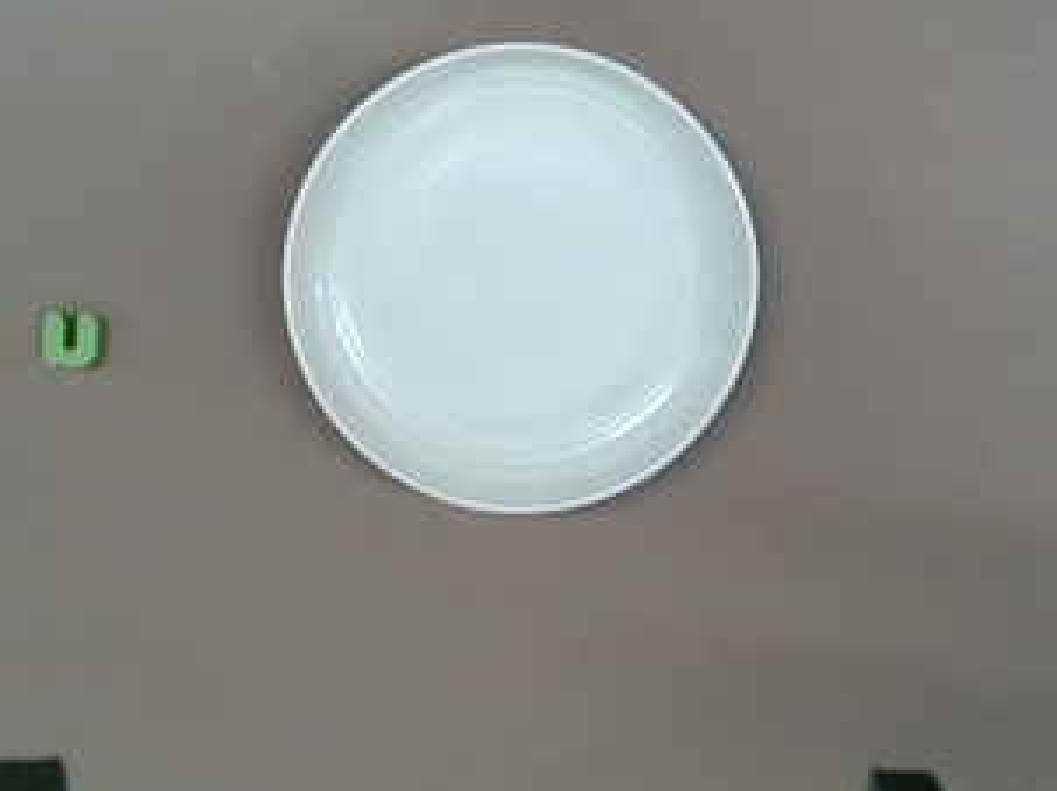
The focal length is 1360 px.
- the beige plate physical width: 20.1 cm.
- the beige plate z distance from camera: 58.5 cm.
